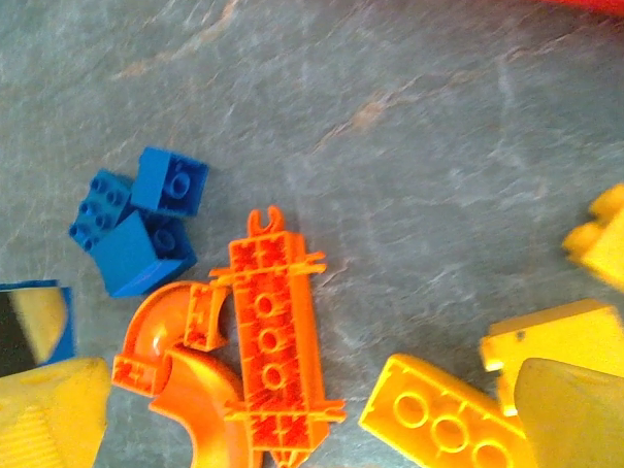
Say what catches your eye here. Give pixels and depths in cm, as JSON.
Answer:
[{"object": "long orange plate", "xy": [275, 338], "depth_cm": 19.2}, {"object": "yellow brick", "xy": [442, 425], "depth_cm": 15.6}]

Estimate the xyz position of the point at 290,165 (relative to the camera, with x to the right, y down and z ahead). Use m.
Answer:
(-0.011, -0.036, 0.212)

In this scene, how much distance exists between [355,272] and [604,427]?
0.130 metres

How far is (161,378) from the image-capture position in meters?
0.219

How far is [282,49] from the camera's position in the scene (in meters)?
0.218

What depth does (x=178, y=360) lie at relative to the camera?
21.9 centimetres

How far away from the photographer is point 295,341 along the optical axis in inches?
7.49

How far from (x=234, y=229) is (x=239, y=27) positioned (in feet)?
0.387

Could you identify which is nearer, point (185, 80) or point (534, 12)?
point (534, 12)

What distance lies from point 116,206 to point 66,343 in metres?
0.080

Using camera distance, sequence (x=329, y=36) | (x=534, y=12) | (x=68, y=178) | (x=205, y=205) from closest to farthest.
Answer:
(x=534, y=12), (x=329, y=36), (x=205, y=205), (x=68, y=178)

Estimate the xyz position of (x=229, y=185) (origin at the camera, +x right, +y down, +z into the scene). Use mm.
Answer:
(-46, -28, 226)

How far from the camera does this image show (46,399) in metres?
0.073

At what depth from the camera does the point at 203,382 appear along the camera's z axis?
0.697ft

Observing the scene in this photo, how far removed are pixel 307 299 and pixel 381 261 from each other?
0.128 ft

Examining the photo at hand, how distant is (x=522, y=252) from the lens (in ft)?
0.543

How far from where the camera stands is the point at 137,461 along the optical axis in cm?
24.0

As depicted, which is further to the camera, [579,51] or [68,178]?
[68,178]
